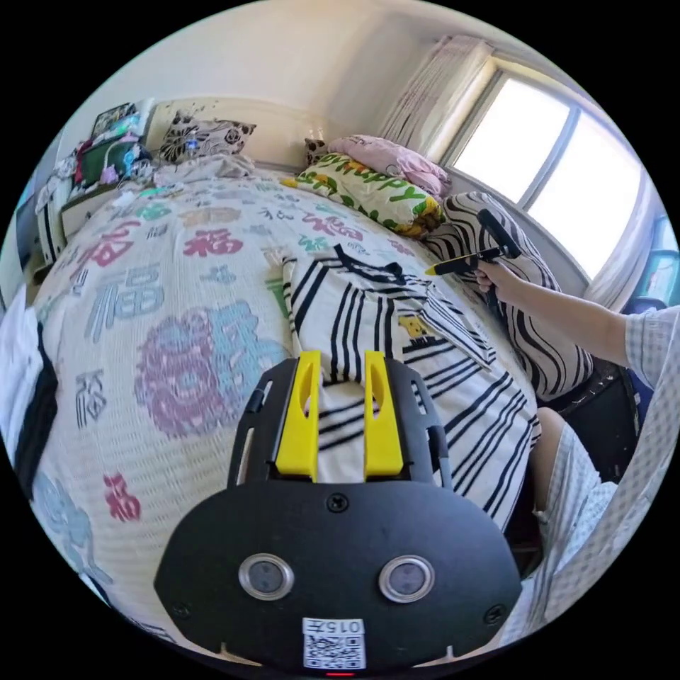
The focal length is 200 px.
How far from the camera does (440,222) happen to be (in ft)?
3.62

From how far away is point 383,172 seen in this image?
963 mm

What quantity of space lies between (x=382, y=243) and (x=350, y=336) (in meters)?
0.60

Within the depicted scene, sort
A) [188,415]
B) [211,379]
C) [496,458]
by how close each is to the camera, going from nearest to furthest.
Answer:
[188,415]
[211,379]
[496,458]

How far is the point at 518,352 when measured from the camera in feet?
2.25

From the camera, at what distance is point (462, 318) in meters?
0.59

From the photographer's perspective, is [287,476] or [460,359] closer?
[287,476]

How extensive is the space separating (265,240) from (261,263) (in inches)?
4.66

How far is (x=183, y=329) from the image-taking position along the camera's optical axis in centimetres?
24.6

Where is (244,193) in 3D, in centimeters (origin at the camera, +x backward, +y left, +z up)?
(-67.1, 45.0, 69.5)

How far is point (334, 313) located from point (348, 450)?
9.74 inches

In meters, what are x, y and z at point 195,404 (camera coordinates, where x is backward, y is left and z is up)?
(-0.199, 0.185, -0.071)

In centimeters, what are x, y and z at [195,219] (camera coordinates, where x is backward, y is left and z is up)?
(-43.1, 46.1, 39.6)

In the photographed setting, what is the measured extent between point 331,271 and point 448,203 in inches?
39.49

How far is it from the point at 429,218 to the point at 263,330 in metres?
1.33

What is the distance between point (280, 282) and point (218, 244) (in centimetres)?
21.8

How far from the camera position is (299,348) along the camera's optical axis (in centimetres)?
29.9

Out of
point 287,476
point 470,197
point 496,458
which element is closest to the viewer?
point 287,476

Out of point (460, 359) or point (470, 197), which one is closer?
point (460, 359)

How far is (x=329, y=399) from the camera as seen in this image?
277 millimetres

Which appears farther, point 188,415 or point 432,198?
point 432,198

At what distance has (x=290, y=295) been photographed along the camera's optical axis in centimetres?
34.8

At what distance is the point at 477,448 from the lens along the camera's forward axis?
0.987 ft
